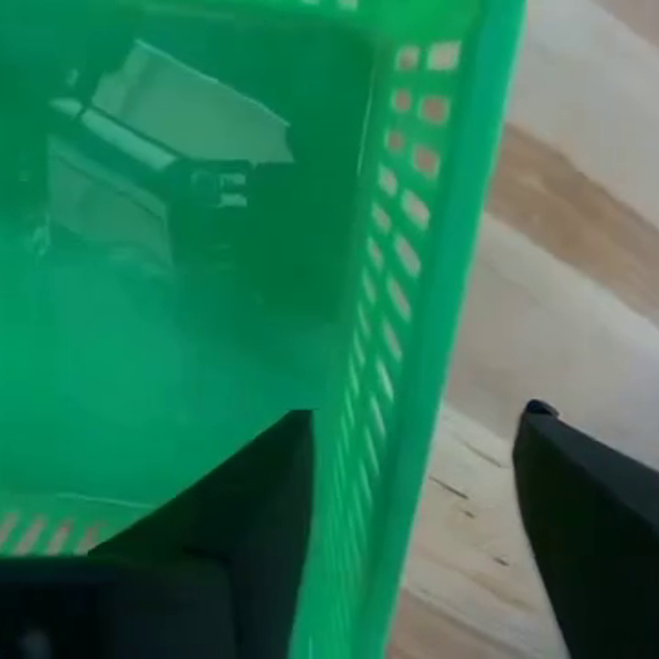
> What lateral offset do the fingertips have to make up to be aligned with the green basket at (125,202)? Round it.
left: 6 centimetres
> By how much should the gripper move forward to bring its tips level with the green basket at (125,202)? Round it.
4 centimetres
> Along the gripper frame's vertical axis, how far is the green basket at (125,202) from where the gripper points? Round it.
up: 4 centimetres
